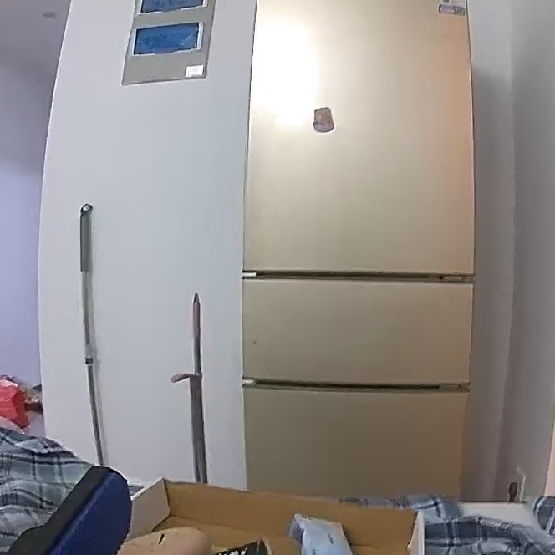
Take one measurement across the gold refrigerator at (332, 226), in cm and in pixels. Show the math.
Real size ≈ 51.2 cm
Opposite edges: (245, 226), (473, 226)
Size in the image = 473 - 245 = 228 px
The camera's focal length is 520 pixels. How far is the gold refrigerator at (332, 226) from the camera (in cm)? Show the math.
Depth = focal length · real size / size in the image = 520 · 51.2 / 228 = 116.8 cm
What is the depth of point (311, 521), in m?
0.39
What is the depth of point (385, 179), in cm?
110.7
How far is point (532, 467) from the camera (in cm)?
134.9
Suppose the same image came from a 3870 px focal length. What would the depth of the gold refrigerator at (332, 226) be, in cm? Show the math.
Depth = focal length · real size / size in the image = 3870 · 51.2 / 228 = 869.1 cm
